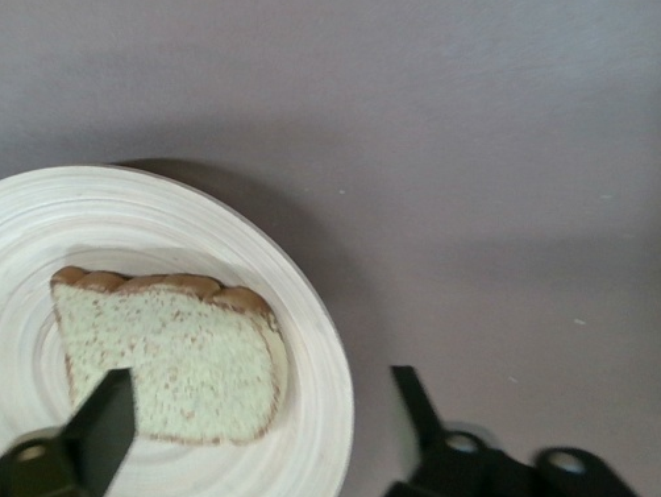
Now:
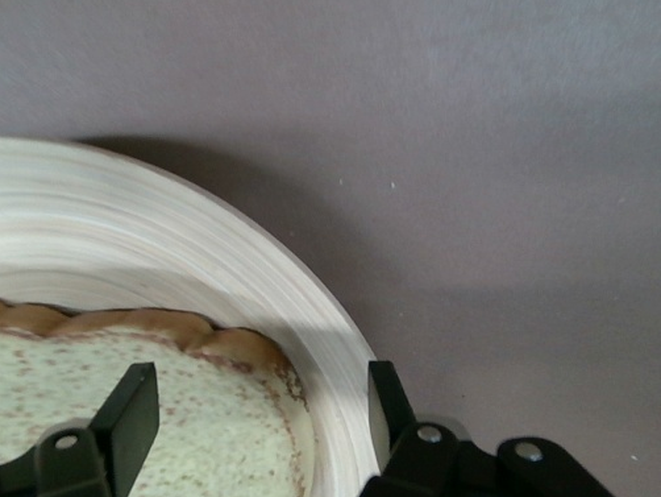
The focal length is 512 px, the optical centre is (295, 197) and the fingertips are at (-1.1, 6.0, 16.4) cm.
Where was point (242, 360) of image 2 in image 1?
[239, 305]
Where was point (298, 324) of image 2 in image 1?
[274, 283]
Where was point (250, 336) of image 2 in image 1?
[244, 291]
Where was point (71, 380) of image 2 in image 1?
[129, 320]
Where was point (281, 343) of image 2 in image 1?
[263, 295]
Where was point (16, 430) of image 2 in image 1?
[93, 353]
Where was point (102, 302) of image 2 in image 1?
[146, 270]
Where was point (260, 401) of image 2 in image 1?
[250, 331]
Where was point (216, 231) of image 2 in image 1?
[222, 224]
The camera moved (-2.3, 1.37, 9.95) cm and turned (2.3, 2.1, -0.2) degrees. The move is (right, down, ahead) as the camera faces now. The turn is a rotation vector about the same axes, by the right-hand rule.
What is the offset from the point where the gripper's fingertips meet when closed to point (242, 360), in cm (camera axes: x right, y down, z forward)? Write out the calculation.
Match in image 1: (239, 305)
Lens distortion: small
Without the rotation = (239, 305) rotated by (-2.3, -2.1, 0.2) degrees = (219, 327)
Shift in y = 327 - 360 = -33 px
Pixels from centre = 327 - 197 = 130 px
Depth = (focal length * move down - pixels from centre * move ahead) / shift = (512 * 1.37 - 130 * 9.95) / (-33) = (701.44 - 1293.5) / (-33) = -592.06 / (-33) = 17.9 cm
Right of the camera = (x - centre x) * depth / focal length = (242 - 295) * 17.9 / 512 = -1.9 cm
Down from the camera = (y - centre y) * depth / focal length = (360 - 197) * 17.9 / 512 = 5.7 cm
Offset = (right, down, depth) - fingertips = (-1.9, 5.7, 17.9) - (-1.1, 6.0, 16.4) = (-0.8, -0.3, 1.5) cm
Between the fingers? maybe
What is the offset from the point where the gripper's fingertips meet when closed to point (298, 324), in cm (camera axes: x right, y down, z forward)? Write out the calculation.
Match in image 1: (274, 283)
Lens distortion: small
Without the rotation = (274, 283) rotated by (-2.3, -2.1, 0.2) degrees = (255, 304)
Shift in x = 255 - 298 = -43 px
Pixels from centre = 255 - 295 = -40 px
Depth = (focal length * move right - pixels from centre * move ahead) / shift = (512 * (-2.3) - (-40) * 9.95) / (-43) = (-1177.6 - (-398)) / (-43) = -779.6 / (-43) = 18.1 cm
Right of the camera = (x - centre x) * depth / focal length = (298 - 295) * 18.1 / 512 = 0.1 cm
Down from the camera = (y - centre y) * depth / focal length = (324 - 197) * 18.1 / 512 = 4.5 cm
Offset = (right, down, depth) - fingertips = (0.1, 4.5, 18.1) - (-1.1, 6.0, 16.4) = (1.2, -1.5, 1.7) cm
Between the fingers? no
